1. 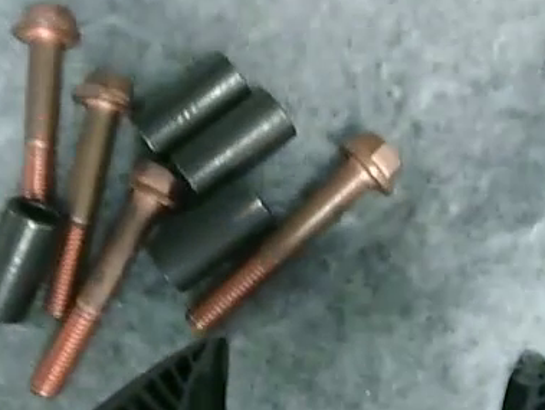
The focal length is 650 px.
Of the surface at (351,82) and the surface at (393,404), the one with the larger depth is the surface at (351,82).
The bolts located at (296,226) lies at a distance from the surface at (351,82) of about 4.8 cm.
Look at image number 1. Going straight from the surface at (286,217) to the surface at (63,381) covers 7.8 cm.
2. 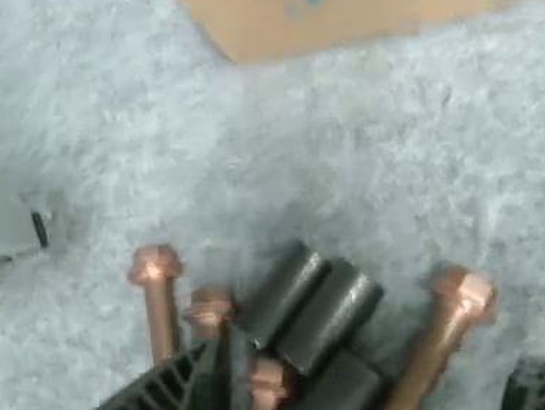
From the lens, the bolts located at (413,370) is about 17.3 cm away.
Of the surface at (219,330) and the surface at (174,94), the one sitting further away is the surface at (174,94).
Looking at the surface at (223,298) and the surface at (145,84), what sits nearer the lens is the surface at (223,298).
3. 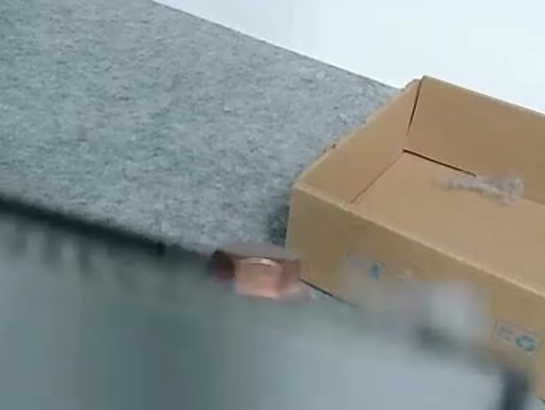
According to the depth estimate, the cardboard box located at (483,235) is 34.4 cm from the camera.
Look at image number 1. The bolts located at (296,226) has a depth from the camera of 17.7 cm.
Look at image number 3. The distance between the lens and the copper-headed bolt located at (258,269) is 10.5 cm.
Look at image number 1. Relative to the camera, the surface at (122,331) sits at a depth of 18.5 cm.
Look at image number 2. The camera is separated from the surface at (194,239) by 23.9 cm.
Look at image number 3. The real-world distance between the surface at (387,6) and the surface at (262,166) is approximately 17.2 cm.
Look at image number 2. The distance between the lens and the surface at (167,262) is 22.8 cm.
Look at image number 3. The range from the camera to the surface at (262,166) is 38.6 cm.
